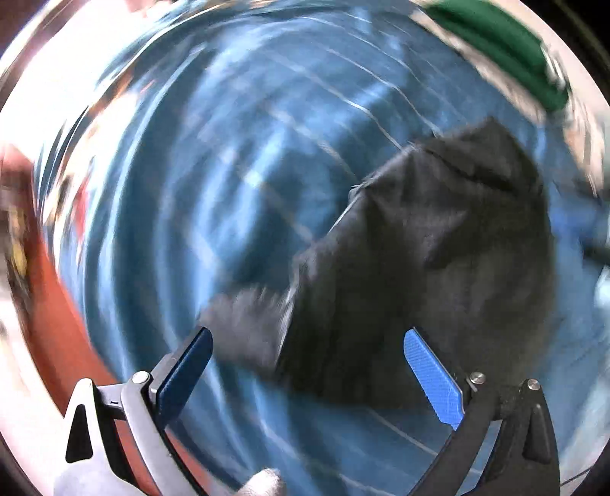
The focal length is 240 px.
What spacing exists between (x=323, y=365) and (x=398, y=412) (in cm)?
7.3

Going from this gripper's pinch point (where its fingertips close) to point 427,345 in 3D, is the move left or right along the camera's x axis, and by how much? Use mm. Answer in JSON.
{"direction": "right", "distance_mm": 53}

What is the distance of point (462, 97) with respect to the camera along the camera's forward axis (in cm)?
20.3

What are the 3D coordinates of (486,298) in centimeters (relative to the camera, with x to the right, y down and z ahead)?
(15.0, 3.4, 15.0)

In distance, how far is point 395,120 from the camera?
0.611 feet

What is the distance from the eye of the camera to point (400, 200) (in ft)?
0.539

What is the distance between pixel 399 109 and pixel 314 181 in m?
0.130

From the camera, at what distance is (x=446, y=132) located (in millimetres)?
190

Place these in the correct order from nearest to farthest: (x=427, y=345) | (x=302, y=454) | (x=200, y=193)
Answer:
(x=427, y=345) → (x=302, y=454) → (x=200, y=193)

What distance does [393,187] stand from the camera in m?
0.164

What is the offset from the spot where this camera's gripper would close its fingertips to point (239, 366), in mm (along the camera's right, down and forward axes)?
(-42, 35, 4)

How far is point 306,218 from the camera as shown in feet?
0.545

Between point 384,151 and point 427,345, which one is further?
point 384,151

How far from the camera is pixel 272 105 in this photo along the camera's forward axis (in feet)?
0.589

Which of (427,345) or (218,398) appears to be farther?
(218,398)

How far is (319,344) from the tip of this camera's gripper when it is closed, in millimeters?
21

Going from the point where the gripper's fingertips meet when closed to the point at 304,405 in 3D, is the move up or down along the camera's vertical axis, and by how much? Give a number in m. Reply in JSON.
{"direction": "down", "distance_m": 0.064}

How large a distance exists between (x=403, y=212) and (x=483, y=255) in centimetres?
8.7

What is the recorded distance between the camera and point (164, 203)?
0.524ft

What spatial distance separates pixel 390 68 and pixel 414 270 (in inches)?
9.45

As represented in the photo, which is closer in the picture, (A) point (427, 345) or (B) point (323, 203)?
(A) point (427, 345)

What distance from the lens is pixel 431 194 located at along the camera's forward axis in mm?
164

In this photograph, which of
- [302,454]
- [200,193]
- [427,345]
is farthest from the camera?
[200,193]

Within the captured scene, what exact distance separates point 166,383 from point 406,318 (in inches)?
5.90

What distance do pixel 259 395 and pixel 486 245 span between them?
0.220 m

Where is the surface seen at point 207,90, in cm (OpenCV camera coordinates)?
(-10.2, -17.3, 18.0)

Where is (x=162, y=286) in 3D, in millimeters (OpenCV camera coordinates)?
(-106, 21, 149)
